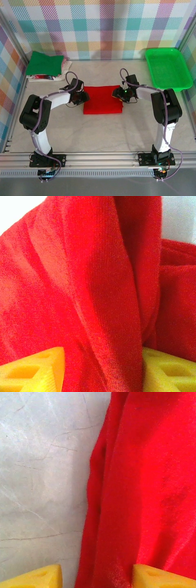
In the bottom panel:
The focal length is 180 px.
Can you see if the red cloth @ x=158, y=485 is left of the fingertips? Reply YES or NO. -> NO
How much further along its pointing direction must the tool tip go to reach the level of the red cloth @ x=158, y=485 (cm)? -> 3.8
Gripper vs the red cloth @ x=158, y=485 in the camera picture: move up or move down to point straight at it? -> up
